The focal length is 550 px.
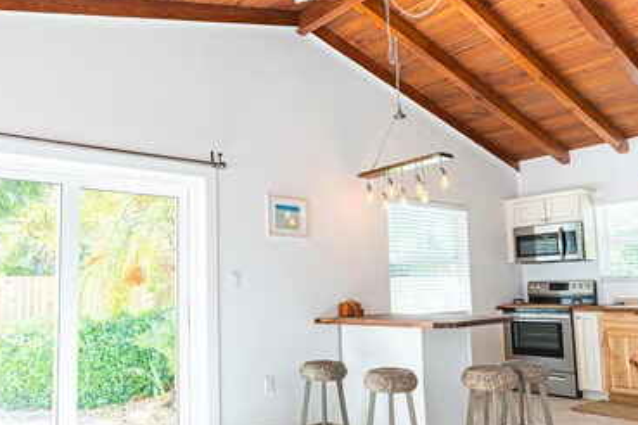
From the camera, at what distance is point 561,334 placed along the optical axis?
18.4 ft

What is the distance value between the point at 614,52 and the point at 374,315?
2777 millimetres

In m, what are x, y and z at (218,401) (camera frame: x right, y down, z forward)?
(-0.72, 1.37, 3.89)

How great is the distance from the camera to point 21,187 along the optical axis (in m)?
3.44

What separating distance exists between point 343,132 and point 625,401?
3631 millimetres

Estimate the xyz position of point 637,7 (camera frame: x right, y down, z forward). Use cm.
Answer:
(229, -146, 415)

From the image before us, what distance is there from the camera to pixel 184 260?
4072 mm

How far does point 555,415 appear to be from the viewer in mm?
4828

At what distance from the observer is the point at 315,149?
4797 millimetres

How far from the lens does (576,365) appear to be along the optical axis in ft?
18.0

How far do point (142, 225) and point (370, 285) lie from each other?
2.11 m

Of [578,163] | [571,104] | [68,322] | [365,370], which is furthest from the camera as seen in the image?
[578,163]

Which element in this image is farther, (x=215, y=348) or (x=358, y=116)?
(x=358, y=116)

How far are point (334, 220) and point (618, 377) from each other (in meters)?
3.07

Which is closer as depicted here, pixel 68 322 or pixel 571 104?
pixel 68 322

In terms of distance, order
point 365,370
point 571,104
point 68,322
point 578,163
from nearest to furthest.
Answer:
point 68,322 → point 365,370 → point 571,104 → point 578,163

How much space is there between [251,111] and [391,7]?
1.40 m

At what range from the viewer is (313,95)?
4.89m

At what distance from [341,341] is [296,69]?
2.34 m

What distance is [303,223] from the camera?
458 centimetres

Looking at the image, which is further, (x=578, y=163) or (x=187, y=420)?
(x=578, y=163)

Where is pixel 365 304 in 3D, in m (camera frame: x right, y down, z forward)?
(0.41, 0.84, 4.93)

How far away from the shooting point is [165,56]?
4068 mm
